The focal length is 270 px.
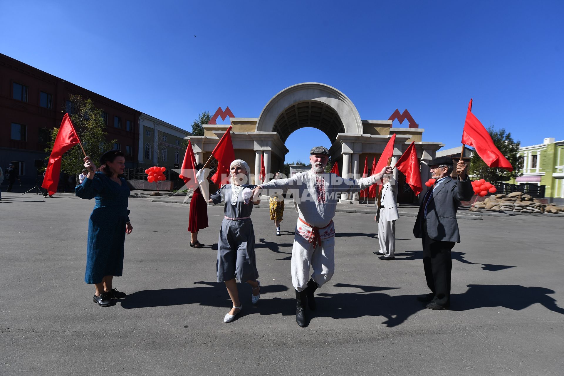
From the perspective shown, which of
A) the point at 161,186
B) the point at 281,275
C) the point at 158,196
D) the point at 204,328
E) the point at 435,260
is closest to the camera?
the point at 204,328

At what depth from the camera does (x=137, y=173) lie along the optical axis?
85.2 ft

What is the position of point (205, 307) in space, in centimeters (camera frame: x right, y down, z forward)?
(-99, 155, 347)

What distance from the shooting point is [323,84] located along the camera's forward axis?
18375mm

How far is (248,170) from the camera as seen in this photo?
357cm

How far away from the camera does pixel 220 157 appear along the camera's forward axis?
552 cm

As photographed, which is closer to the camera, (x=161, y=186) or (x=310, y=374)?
(x=310, y=374)

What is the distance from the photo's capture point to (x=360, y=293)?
13.3ft

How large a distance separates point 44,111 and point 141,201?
2039cm

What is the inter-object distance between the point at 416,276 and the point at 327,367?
3.20 meters

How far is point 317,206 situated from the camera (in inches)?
129

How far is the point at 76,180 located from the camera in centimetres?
2345

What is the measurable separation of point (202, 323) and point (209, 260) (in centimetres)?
241

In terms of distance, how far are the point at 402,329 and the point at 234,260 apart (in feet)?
6.95

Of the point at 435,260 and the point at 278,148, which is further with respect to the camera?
the point at 278,148

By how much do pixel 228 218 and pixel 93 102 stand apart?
127 feet

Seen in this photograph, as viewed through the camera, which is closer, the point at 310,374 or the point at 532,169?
the point at 310,374

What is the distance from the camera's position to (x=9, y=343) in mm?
2607

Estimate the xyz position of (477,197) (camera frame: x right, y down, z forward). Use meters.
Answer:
(13.82, 0.65, 19.02)

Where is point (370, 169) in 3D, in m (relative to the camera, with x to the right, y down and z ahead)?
(6.60, -1.42, 20.12)

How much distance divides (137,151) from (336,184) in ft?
143

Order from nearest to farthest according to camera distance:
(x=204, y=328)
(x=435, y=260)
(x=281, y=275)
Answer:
(x=204, y=328) → (x=435, y=260) → (x=281, y=275)

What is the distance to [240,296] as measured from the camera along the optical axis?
386cm
